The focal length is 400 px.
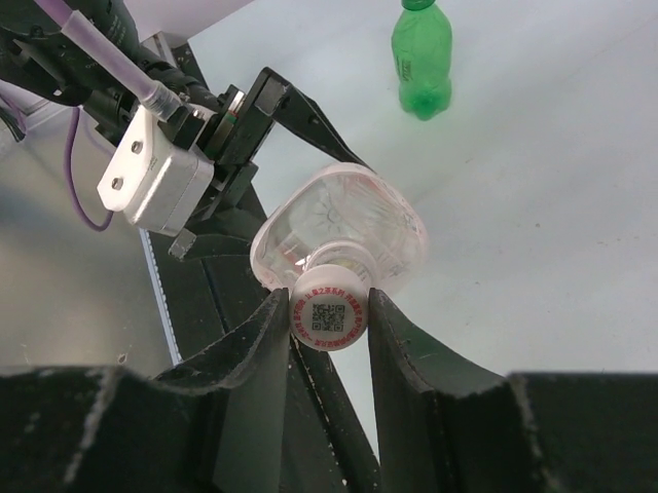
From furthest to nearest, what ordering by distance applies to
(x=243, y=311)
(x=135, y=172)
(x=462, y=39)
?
(x=462, y=39) > (x=243, y=311) > (x=135, y=172)

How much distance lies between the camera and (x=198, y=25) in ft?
2.366

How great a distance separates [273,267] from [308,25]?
21.30 inches

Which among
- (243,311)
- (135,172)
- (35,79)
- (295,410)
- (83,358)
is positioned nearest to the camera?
(295,410)

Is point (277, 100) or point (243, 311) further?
point (243, 311)

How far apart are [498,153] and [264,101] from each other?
0.315 m

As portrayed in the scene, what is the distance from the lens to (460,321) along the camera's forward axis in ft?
1.261

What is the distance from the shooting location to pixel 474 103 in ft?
1.568

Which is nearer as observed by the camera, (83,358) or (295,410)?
(295,410)

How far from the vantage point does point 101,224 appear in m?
0.553

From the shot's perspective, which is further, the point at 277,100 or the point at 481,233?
the point at 481,233

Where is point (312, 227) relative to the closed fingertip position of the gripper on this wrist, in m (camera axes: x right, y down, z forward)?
(-0.009, -0.027, 0.045)

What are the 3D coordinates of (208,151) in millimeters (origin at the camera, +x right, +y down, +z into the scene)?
(-71, -55, 228)

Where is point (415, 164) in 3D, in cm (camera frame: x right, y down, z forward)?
(9.5, -9.7, 46.5)

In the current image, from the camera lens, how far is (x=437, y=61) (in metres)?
0.407

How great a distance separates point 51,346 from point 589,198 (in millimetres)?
637

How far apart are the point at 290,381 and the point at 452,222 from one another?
38.5cm

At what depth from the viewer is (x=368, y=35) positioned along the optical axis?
56.9cm

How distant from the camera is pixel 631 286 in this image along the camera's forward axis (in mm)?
358

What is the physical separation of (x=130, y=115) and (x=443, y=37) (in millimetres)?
301

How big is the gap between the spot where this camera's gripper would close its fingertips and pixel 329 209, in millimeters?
58

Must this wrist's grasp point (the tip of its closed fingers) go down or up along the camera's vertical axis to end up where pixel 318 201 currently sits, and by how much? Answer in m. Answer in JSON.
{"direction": "up", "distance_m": 0.040}

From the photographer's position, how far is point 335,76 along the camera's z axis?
55.4cm

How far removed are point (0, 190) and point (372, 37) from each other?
63.3cm

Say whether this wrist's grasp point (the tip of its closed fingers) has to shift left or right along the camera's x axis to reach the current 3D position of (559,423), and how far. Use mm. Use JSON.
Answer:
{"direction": "right", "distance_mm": 19}

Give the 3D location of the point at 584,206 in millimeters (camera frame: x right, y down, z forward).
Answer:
(250, -42, 396)

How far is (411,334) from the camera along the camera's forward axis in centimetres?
9.6
